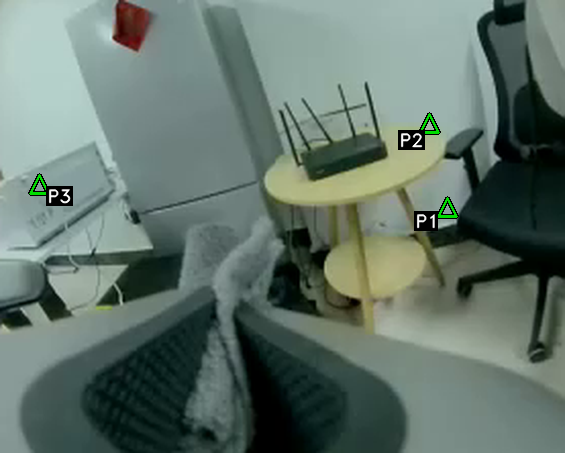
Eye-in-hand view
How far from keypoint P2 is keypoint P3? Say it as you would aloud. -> One hundred fifty-eight centimetres
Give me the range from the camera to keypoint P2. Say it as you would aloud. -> One hundred twenty-eight centimetres
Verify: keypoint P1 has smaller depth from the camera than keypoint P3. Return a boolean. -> False
